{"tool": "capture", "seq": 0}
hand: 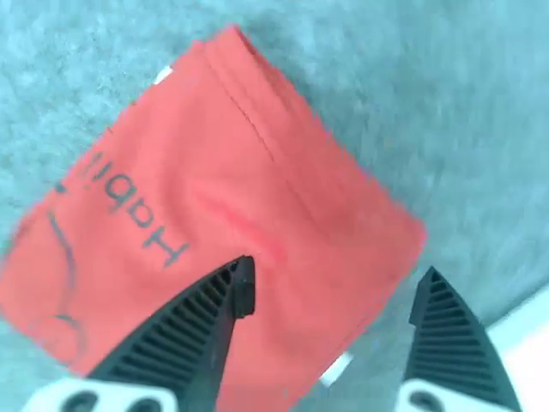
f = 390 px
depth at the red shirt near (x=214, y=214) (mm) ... 184
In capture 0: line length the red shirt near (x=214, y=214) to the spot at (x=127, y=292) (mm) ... 55
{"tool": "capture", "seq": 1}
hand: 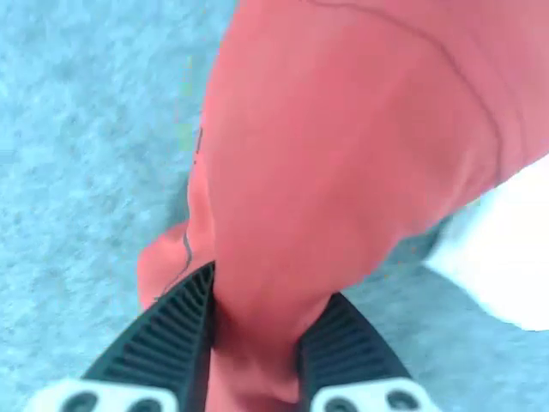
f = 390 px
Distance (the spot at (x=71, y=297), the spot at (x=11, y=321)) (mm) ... 44
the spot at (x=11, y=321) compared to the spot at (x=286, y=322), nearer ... spot at (x=286, y=322)
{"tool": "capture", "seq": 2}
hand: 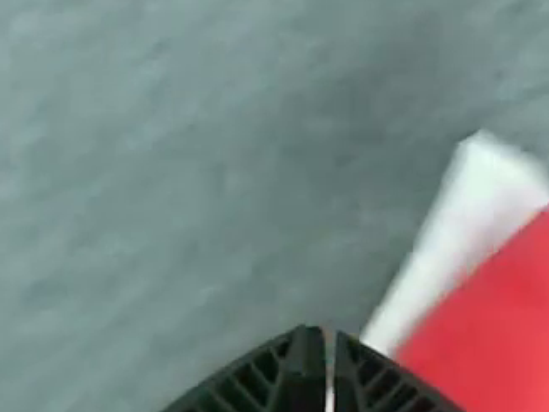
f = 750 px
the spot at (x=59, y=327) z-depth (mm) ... 230
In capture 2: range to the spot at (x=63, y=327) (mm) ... 230
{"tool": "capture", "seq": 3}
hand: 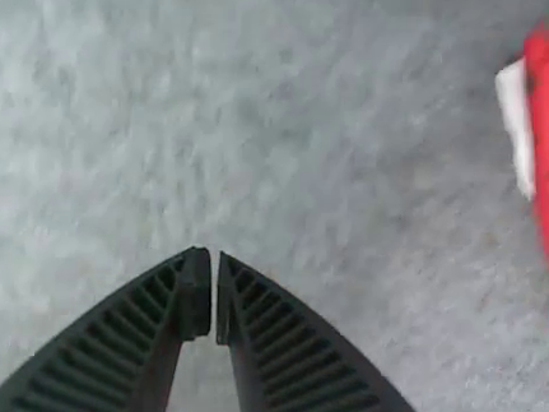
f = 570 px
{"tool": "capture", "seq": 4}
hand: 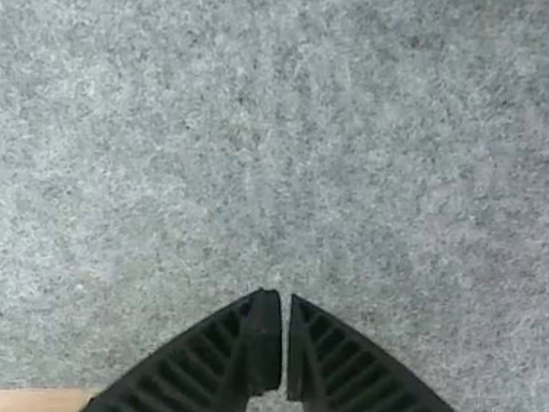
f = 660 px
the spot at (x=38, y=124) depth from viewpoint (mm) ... 219
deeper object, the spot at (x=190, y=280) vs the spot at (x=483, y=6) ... spot at (x=190, y=280)
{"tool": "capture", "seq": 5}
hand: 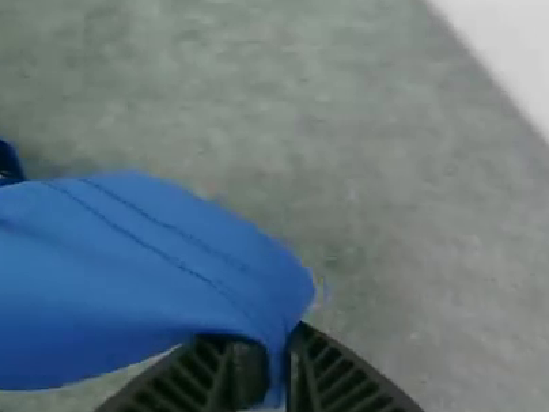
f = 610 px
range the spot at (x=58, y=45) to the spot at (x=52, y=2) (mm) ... 23
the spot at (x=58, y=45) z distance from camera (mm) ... 327
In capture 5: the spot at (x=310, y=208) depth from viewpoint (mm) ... 382
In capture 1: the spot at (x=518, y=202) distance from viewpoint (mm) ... 189
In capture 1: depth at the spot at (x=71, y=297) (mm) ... 230
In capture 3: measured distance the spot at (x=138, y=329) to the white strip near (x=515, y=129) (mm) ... 177
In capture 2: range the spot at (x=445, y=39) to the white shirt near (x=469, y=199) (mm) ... 59
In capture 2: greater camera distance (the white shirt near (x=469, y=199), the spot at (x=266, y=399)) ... white shirt near (x=469, y=199)
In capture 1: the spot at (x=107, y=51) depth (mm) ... 209
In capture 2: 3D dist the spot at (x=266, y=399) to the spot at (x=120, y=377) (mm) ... 119
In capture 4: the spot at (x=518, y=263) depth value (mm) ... 223
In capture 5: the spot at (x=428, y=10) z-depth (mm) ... 446
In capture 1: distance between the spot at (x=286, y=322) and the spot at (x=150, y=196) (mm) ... 140
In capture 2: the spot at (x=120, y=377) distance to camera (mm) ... 226
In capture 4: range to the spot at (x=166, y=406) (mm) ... 99
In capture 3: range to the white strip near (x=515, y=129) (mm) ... 225
